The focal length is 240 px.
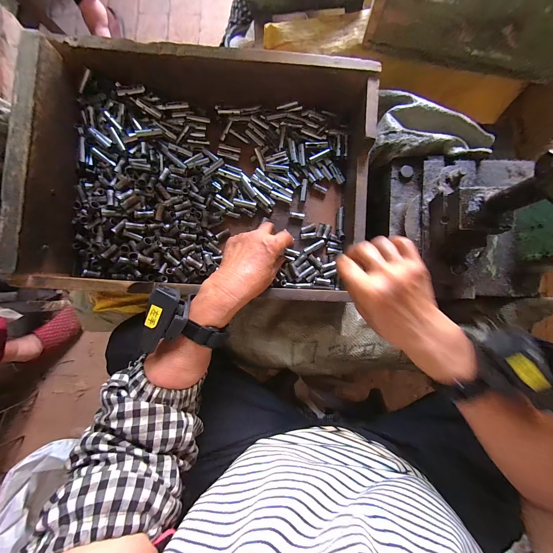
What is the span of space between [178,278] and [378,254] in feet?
0.91

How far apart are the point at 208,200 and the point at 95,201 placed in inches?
6.05

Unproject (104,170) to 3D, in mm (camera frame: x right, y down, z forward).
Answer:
(-248, -154, 342)

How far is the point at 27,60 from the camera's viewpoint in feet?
0.93

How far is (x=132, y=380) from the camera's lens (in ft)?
0.89

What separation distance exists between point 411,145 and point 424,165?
0.120ft

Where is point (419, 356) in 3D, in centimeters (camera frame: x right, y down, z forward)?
(14.8, 8.3, 24.5)

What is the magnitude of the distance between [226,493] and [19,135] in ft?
1.54

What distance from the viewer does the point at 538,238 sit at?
31.8cm

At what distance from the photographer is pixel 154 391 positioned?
26.5cm

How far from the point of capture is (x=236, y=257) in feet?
0.98

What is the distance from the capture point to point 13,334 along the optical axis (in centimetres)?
68.1

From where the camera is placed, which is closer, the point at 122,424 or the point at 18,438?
the point at 122,424

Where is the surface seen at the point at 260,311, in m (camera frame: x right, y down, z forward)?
(-0.028, 0.060, 0.398)

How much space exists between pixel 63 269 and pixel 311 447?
43.5cm

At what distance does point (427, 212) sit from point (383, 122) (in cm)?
16.5

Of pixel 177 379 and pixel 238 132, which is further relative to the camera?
pixel 238 132

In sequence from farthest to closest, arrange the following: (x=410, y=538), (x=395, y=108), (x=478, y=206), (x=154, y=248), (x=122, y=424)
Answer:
1. (x=395, y=108)
2. (x=154, y=248)
3. (x=478, y=206)
4. (x=122, y=424)
5. (x=410, y=538)

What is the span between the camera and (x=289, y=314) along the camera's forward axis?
404 millimetres

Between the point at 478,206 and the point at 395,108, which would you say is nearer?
the point at 478,206

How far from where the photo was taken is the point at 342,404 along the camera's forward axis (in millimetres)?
569

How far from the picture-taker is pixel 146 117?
377mm

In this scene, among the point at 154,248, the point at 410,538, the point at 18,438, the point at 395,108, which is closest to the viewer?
the point at 410,538
